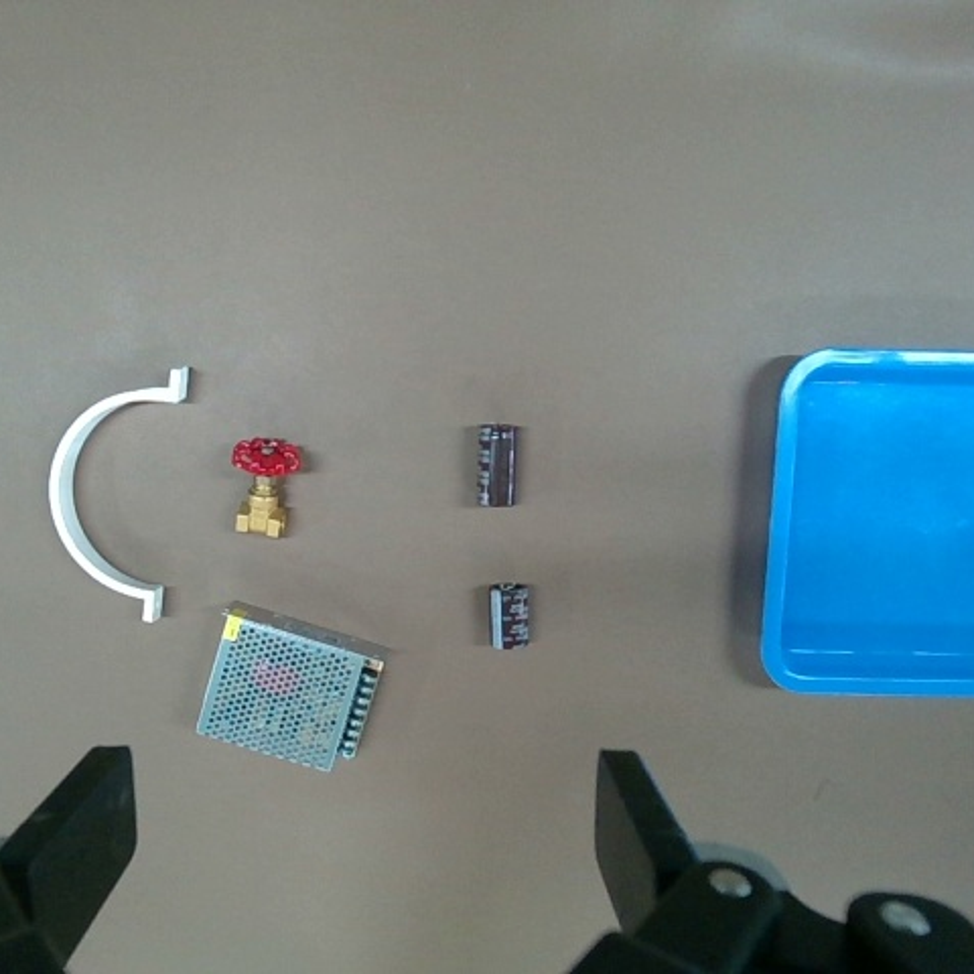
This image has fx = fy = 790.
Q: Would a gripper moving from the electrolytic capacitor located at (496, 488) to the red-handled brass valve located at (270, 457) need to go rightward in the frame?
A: No
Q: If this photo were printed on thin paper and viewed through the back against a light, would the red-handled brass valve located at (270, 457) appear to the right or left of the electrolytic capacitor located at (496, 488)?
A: Right
